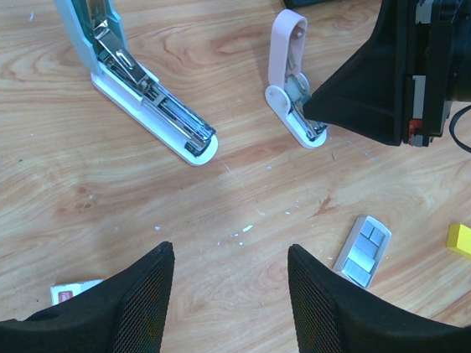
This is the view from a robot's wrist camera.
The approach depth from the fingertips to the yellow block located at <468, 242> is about 0.117 m.
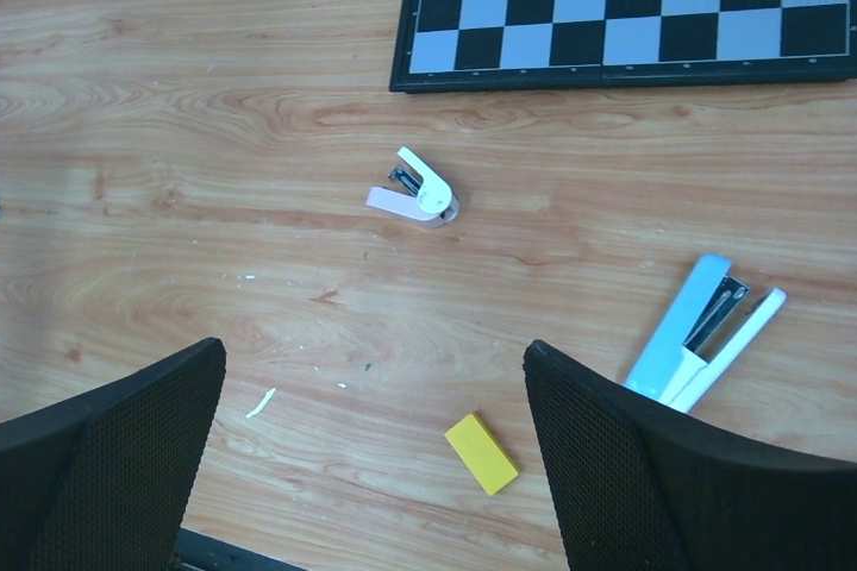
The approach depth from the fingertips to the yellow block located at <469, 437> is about 0.064 m.
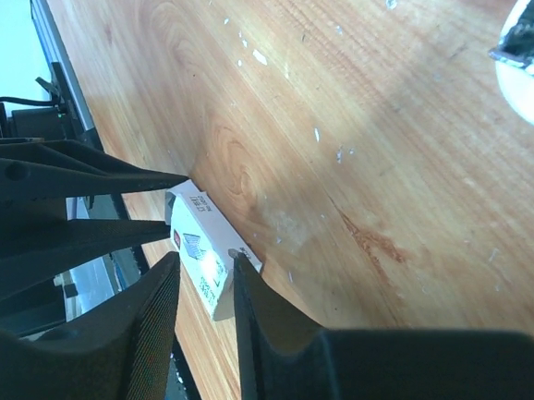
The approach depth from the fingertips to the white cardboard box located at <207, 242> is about 0.017 m.
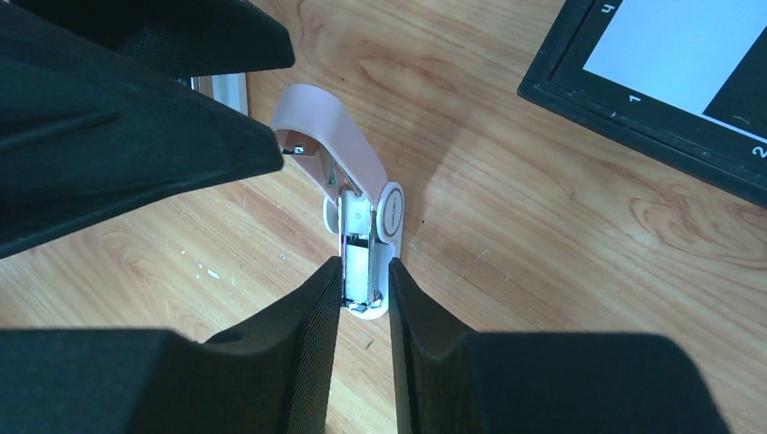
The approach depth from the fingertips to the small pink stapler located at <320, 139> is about 0.009 m.
